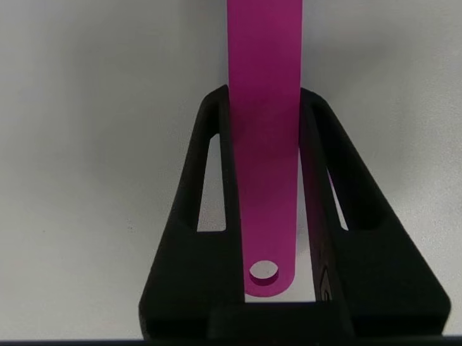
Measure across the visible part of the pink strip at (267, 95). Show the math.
Physical span ≈ 1.9 cm
Edge pixels: (230, 95), (299, 95)
Span in pixels = 299 - 230 = 69 px
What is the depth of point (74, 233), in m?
0.145
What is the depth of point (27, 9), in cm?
12.4
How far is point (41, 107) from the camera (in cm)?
13.3
